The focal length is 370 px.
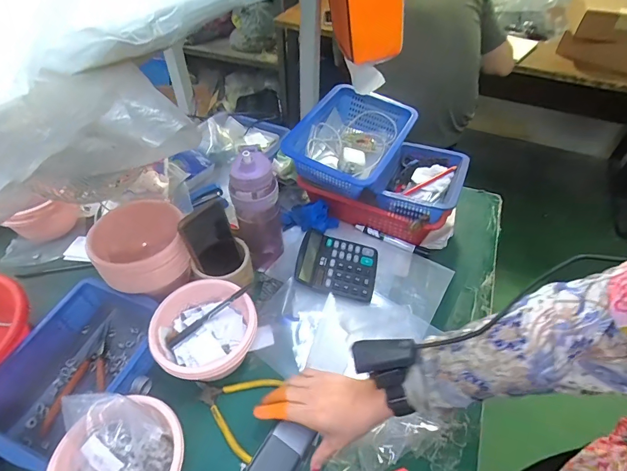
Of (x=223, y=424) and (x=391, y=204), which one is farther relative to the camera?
(x=391, y=204)

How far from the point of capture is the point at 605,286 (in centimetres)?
30.1

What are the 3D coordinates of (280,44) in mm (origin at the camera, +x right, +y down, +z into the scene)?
(-175, -1004, 1948)

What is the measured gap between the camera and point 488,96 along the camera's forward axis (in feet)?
7.699

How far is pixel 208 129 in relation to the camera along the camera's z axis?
886 mm

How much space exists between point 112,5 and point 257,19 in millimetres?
1873

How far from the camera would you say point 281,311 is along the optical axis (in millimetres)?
649

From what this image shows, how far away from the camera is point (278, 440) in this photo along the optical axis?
47.9cm

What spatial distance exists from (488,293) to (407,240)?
0.590 feet

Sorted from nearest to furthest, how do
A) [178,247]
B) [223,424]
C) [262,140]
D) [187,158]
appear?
[223,424], [178,247], [187,158], [262,140]

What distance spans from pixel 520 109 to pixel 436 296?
2226 millimetres

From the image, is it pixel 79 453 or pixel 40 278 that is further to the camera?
pixel 40 278

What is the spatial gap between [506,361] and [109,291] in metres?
0.589

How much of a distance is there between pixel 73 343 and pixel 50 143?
0.531 m

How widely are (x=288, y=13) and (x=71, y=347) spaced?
1586 mm

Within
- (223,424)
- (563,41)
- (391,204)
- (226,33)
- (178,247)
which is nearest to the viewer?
(223,424)

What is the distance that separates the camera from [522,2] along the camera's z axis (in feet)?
5.834

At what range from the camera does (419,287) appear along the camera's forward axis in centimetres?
70.6

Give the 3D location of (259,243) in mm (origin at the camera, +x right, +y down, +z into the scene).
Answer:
(-103, 16, 709)

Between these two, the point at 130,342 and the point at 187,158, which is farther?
the point at 187,158

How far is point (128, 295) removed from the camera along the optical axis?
1.996 ft

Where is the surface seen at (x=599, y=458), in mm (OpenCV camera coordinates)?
(282, 220, 364)

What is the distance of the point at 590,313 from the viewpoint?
0.303 metres
